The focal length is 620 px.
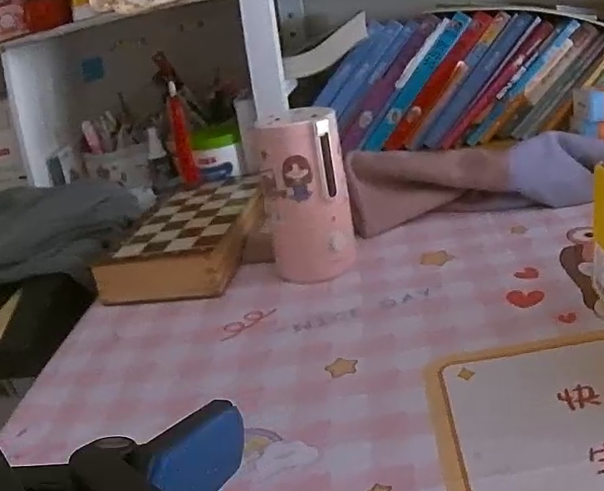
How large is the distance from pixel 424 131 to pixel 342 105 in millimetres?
121

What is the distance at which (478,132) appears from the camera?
84.1cm

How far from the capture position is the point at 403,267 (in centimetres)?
62.2

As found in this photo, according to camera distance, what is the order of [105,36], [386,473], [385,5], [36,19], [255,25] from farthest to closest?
1. [105,36]
2. [385,5]
3. [36,19]
4. [255,25]
5. [386,473]

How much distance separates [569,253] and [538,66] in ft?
1.117

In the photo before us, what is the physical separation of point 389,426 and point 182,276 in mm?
304

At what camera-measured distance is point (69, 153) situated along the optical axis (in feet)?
3.249

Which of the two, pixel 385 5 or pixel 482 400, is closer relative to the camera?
pixel 482 400

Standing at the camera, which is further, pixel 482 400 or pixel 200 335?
pixel 200 335

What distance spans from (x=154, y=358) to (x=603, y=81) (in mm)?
691

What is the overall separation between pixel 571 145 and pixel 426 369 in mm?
424

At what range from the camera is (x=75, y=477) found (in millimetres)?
89

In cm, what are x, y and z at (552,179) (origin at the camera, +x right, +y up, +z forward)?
(29.7, 8.1, 69.5)

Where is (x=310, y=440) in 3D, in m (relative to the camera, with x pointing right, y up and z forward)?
(0.002, -0.131, 0.406)

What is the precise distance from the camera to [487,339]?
1.565 feet

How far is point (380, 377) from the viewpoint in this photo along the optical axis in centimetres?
45.9

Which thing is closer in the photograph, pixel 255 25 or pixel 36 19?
pixel 255 25

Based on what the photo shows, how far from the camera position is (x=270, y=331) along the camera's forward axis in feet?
1.814

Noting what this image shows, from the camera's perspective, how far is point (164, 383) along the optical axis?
504 mm

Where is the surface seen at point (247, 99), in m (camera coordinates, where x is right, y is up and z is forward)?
(-0.080, 0.200, 0.845)

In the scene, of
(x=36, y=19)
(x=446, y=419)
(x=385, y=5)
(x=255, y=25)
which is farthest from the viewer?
(x=385, y=5)

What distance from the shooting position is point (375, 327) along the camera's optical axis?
52.5cm

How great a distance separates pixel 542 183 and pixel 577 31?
0.260m
